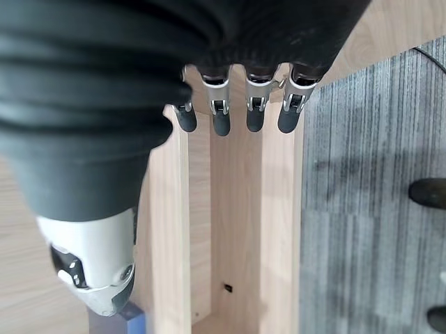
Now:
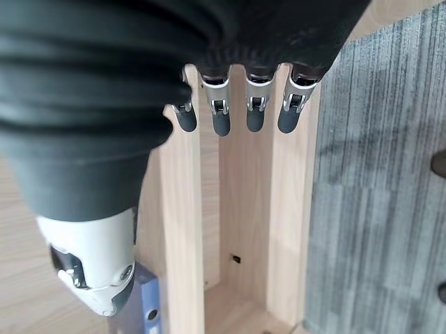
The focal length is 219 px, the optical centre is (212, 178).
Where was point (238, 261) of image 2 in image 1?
[230, 291]
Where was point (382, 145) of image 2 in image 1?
[362, 175]
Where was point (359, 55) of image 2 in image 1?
[337, 94]
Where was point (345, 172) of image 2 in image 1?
[331, 200]
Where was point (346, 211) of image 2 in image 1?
[334, 237]
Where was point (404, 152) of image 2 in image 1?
[383, 181]
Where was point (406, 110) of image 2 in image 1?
[382, 144]
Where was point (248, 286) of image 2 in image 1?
[241, 317]
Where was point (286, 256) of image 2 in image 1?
[279, 284]
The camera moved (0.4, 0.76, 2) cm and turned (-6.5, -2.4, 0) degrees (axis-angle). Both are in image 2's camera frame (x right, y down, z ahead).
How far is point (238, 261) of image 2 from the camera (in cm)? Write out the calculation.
Match in image 1: (230, 291)
Lens distortion: small
Without the rotation = (230, 291) rotated by (6.5, 2.4, 0) degrees = (238, 262)
Disparity in y = 262 - 261 = 1 px, too small to triangulate
Depth: about 80.8 cm
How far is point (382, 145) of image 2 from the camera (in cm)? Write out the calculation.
Match in image 1: (362, 175)
Lens distortion: small
Without the rotation = (362, 175) rotated by (6.5, 2.4, 0) degrees = (377, 150)
Disparity in x = 377 - 382 = -5 px, too small to triangulate
Depth: about 54.1 cm
